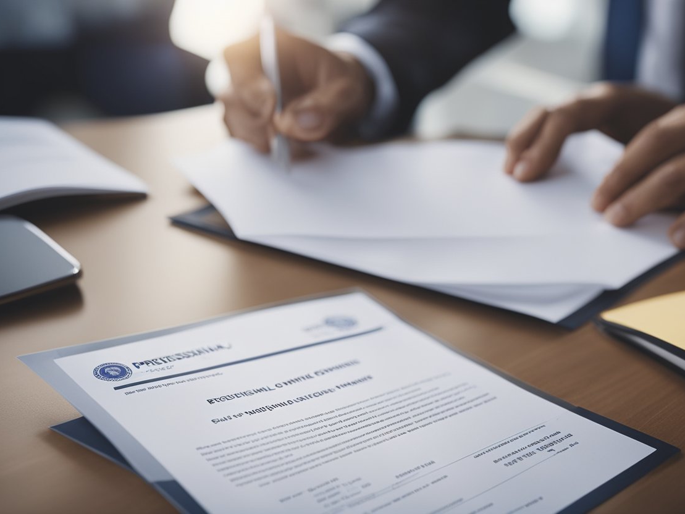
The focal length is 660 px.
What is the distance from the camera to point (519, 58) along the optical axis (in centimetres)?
317

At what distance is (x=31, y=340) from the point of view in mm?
438

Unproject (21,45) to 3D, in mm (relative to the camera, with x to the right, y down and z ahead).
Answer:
(-936, -617, 1942)

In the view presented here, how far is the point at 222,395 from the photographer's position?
1.20 feet

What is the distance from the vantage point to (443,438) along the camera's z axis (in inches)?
13.5

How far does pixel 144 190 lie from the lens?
70cm

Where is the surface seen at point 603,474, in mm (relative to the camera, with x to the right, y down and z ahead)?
(127, 106, 321)

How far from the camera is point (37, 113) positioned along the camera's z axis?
1.88m

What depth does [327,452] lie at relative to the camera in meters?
0.33

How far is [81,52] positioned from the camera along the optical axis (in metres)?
1.93

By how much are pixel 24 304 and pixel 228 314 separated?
0.49 ft

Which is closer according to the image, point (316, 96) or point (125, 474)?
point (125, 474)

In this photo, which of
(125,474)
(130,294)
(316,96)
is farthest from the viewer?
(316,96)

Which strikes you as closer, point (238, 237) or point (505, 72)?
point (238, 237)

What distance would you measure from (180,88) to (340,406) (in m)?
1.56

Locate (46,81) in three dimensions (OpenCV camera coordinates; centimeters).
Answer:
(-84, -50, 189)

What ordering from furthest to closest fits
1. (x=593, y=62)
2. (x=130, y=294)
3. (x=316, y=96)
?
1. (x=593, y=62)
2. (x=316, y=96)
3. (x=130, y=294)

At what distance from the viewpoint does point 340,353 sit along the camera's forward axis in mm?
422

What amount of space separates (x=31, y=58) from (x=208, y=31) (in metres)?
1.32

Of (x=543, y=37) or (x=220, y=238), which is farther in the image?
(x=543, y=37)

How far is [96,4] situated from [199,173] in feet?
5.07

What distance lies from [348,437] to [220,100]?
2.01 ft

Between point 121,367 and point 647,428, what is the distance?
297 millimetres
